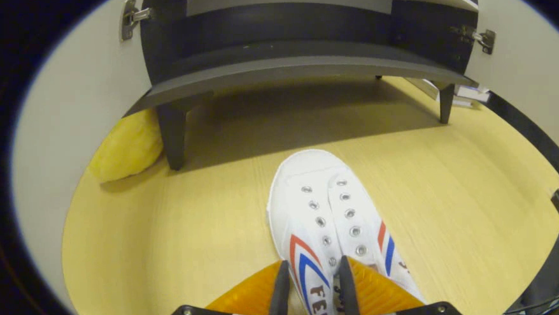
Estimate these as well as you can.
What's the camera depth reading for the shoe cabinet @ (302, 63)? Tell me briefly.
About 187 mm from the camera.
Estimate how far from the lens the spot at (288, 33) is. Tell me briefly.
It's roughly 365 mm from the lens.
Camera-wise, the spot at (154, 88) or the spot at (211, 155), which is closer? Tell me briefly.
Closer: the spot at (154, 88)
